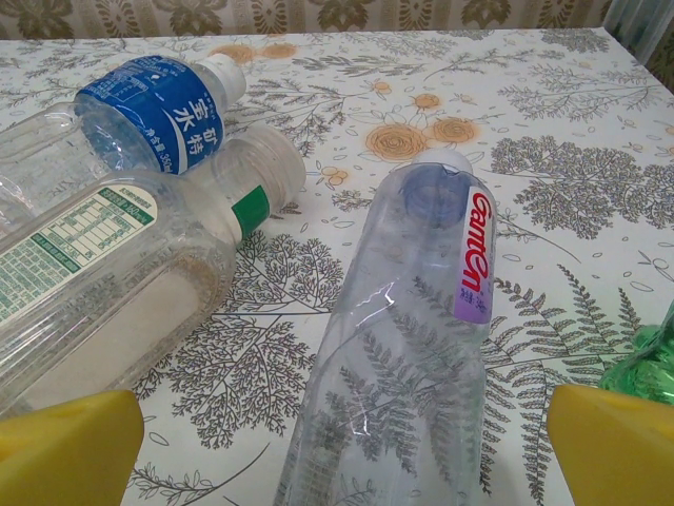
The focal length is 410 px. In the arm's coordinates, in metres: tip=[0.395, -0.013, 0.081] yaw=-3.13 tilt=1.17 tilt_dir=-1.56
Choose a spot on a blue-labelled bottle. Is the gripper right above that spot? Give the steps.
Blue-labelled bottle: pixel (147, 112)
Spot straight below the gripper: (347, 481)
Offset right in the picture ≈ -0.091 m
Offset up in the picture ≈ 0.147 m
Picture right, in the arm's axes = (cos(yaw), sin(yaw)) = (cos(-3.13), sin(-3.13)) = (-1.000, -0.012)
Picture up, in the arm's axes = (-sin(yaw), cos(yaw)) = (0.012, -1.000)
Move = offset right × picture right + offset up × picture up = -0.091 × (-1.000, -0.012) + 0.147 × (0.012, -1.000) = (0.093, -0.146) m
New position = tip + move = (0.395, -0.013) + (0.093, -0.146) = (0.488, -0.159) m
Distance to move = √(0.093² + (-0.146)²) = 0.173 m
Lined up (within 0.02 m)? 0.173 ≥ 0.02, so no
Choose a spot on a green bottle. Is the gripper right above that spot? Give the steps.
Green bottle: pixel (648, 370)
Spot straight below the gripper: (347, 481)
Offset right in the picture ≈ 0.106 m
Offset up in the picture ≈ 0.028 m
Picture right, in the arm's axes = (cos(yaw), sin(yaw)) = (cos(-3.13), sin(-3.13)) = (-1.000, -0.012)
Picture up, in the arm's axes = (-sin(yaw), cos(yaw)) = (0.012, -1.000)
Move = offset right × picture right + offset up × picture up = 0.106 × (-1.000, -0.012) + 0.028 × (0.012, -1.000) = (-0.106, -0.029) m
New position = tip + move = (0.395, -0.013) + (-0.106, -0.029) = (0.289, -0.042) m
Distance to move = √((-0.106)² + (-0.029)²) = 0.110 m
Lined up (within 0.02 m)? 0.110 ≥ 0.02, so no
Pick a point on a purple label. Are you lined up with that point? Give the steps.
Purple label: pixel (474, 257)
Spot straight below the gripper: (347, 481)
Offset right in the picture ≈ 0.048 m
Offset up in the picture ≈ 0.060 m
Picture right, in the arm's axes = (cos(yaw), sin(yaw)) = (cos(-3.13), sin(-3.13)) = (-1.000, -0.012)
Picture up, in the arm's axes = (-sin(yaw), cos(yaw)) = (0.012, -1.000)
Move = offset right × picture right + offset up × picture up = 0.048 × (-1.000, -0.012) + 0.060 × (0.012, -1.000) = (-0.047, -0.061) m
New position = tip + move = (0.395, -0.013) + (-0.047, -0.061) = (0.348, -0.074) m
Distance to move = √((-0.047)² + (-0.061)²) = 0.077 m
Lined up (within 0.02 m)? 0.077 ≥ 0.02, so no
